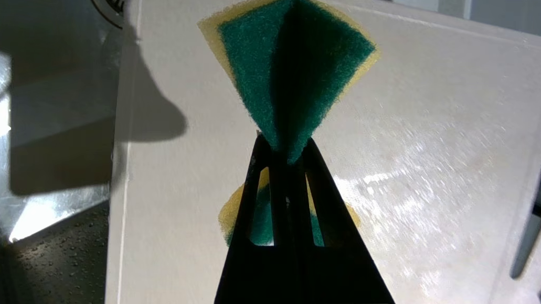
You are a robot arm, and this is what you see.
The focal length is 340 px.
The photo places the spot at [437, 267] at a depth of 276 mm.
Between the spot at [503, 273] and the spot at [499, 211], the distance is 54 mm.
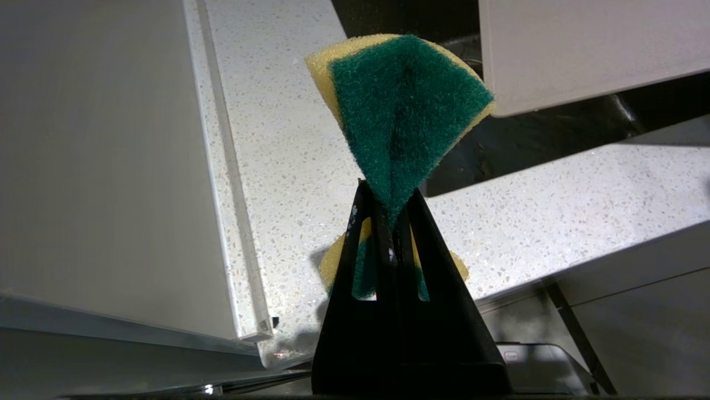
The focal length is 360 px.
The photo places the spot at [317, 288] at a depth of 296 mm.
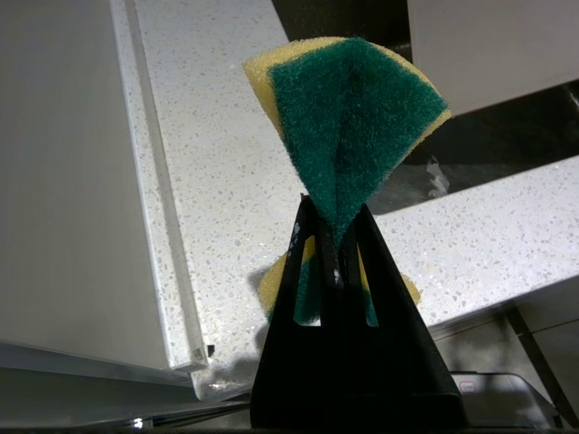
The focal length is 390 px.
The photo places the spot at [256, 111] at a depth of 384 mm.
